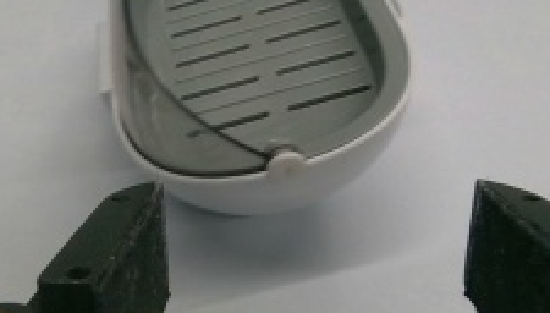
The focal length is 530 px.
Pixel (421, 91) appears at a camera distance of 23 centimetres.
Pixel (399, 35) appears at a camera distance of 16 centimetres.
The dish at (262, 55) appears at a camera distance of 18 centimetres.
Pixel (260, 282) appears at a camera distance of 16 centimetres.
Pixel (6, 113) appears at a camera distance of 20 centimetres.
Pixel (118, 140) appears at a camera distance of 19 centimetres.
